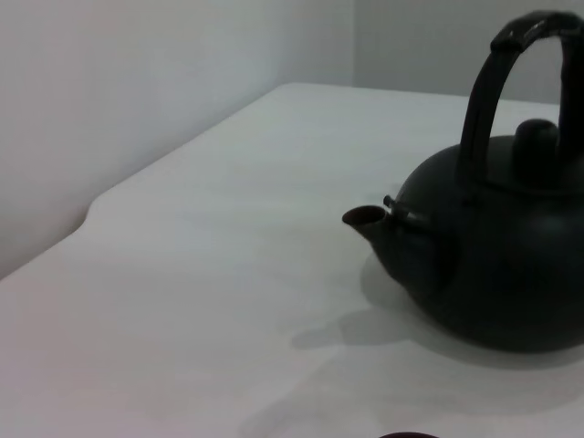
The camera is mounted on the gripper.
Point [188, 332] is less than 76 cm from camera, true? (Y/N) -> Y
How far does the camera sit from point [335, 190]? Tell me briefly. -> The photo places point [335, 190] at a depth of 47.4 cm.
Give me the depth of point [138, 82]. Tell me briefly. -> In camera coordinates, point [138, 82] has a depth of 50.7 cm.
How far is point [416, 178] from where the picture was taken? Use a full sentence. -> The distance from the camera to point [416, 178] comes out to 30.9 cm.
